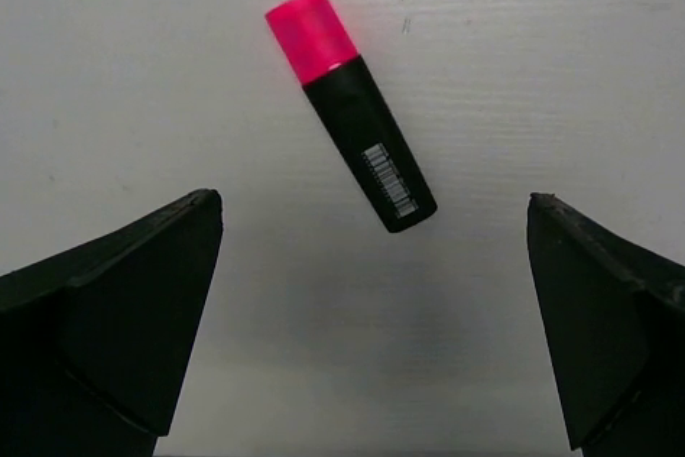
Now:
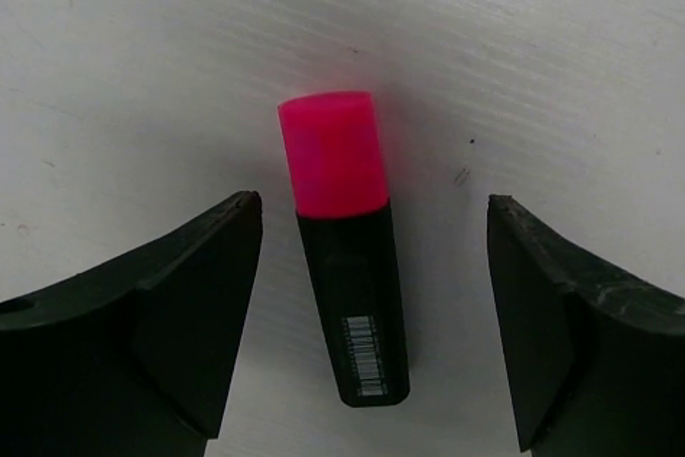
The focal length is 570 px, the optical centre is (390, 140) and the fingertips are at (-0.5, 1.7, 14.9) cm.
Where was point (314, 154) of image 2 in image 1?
[296, 34]
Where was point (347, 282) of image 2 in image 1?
[353, 119]
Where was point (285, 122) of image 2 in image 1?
[271, 23]
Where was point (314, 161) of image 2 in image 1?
[298, 39]
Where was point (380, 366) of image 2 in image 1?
[404, 185]
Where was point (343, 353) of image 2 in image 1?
[372, 183]
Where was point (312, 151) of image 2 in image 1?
[294, 33]
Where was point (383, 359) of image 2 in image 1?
[404, 178]
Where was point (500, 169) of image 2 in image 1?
[430, 10]
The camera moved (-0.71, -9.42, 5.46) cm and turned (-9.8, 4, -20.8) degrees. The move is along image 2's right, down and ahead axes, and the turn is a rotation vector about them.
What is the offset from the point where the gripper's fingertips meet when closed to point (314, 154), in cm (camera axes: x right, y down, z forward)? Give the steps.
In image 1: (296, 34)
Lens distortion: small
Corrected for the turn = (296, 34) rotated by (9.8, -4, 20.8) degrees = (314, -107)
Parallax in y = -107 − 154 = -261 px
Pixels from centre = -107 − 140 = -247 px
Depth = (focal length × move down − pixels from centre × move ahead) ÷ parallax = (570 × (-9.42) − (-247) × 5.46) ÷ (-261) = (-5369.4 − (-1348.62)) ÷ (-261) = -4020.78 ÷ (-261) = 15.4 cm
Right of the camera = (x − centre x) × depth ÷ focal length = (314 − 390) × 15.4 ÷ 570 = -2.1 cm
Down from the camera = (y − centre y) × depth ÷ focal length = (154 − 140) × 15.4 ÷ 570 = 0.4 cm
Offset = (right, down, depth) − fingertips = (-2.1, 0.4, 15.4) − (-0.5, 1.7, 14.9) = (-1.6, -1.3, 0.5) cm
Between the fingers? maybe
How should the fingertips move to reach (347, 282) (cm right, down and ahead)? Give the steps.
In image 1: (353, 119)
Lens distortion: small
Corrected for the turn = (353, 119) rotated by (9.8, -4, 20.8) degrees = (340, 2)
Parallax in y = 2 − 282 = -280 px
Pixels from centre = 2 − 140 = -138 px
Depth = (focal length × move down − pixels from centre × move ahead) ÷ parallax = (570 × (-9.42) − (-138) × 5.46) ÷ (-280) = (-5369.4 − (-753.48)) ÷ (-280) = -4615.92 ÷ (-280) = 16.5 cm
Right of the camera = (x − centre x) × depth ÷ focal length = (347 − 390) × 16.5 ÷ 570 = -1.2 cm
Down from the camera = (y − centre y) × depth ÷ focal length = (282 − 140) × 16.5 ÷ 570 = 4.1 cm
Offset = (right, down, depth) − fingertips = (-1.2, 4.1, 16.5) − (-0.5, 1.7, 14.9) = (-0.7, 2.4, 1.6) cm
Between the fingers? no
